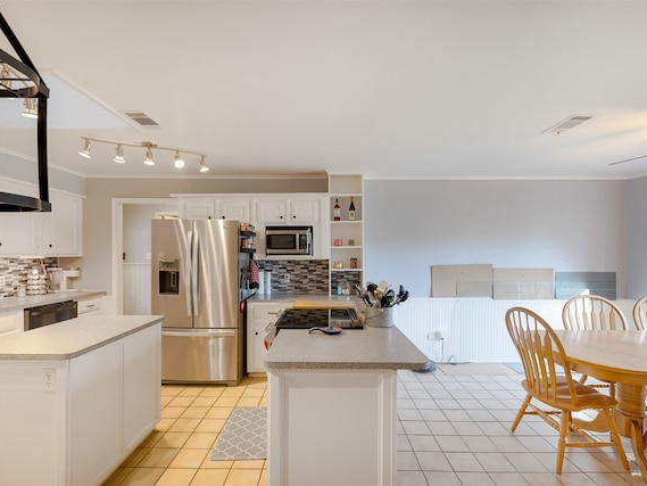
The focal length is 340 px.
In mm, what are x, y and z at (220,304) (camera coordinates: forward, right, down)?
(3594, -1092, 647)

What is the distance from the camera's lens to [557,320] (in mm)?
4347

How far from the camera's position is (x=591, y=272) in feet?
14.6

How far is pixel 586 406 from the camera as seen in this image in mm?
2202

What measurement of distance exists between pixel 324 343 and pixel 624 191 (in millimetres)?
4854

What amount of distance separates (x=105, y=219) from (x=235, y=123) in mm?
2877

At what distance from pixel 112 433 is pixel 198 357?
4.98 feet

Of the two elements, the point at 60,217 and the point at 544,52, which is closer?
the point at 544,52

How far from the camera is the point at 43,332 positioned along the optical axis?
2097 mm

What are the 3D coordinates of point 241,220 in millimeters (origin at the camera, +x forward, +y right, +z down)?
(4170, -1003, -280)

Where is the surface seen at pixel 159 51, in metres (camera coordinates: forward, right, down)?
(1.64, -0.79, -0.92)

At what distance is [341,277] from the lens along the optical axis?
14.2 ft

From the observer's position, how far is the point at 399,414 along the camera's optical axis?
2968 mm

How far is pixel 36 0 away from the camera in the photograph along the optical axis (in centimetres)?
133

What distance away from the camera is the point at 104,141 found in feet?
9.10

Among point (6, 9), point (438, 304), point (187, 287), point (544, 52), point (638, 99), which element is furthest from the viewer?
point (438, 304)

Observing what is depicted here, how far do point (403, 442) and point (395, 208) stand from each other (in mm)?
2791

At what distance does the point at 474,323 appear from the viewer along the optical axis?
4.36 meters

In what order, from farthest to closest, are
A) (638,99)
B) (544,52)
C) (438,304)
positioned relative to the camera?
1. (438,304)
2. (638,99)
3. (544,52)

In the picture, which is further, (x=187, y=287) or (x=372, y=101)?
(x=187, y=287)

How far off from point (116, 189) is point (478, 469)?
481 cm

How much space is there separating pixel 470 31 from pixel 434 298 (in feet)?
11.3

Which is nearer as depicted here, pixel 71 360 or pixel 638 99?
pixel 71 360
